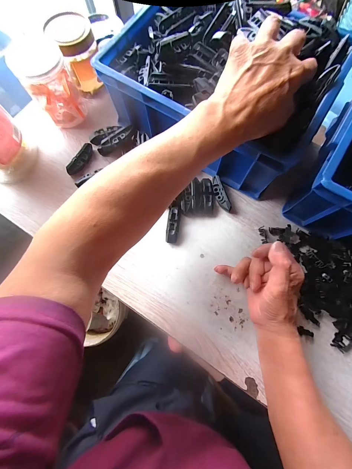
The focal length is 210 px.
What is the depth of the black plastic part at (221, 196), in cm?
37.8
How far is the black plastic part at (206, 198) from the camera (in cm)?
38.1
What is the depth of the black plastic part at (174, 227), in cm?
36.8
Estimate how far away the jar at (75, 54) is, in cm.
39.7
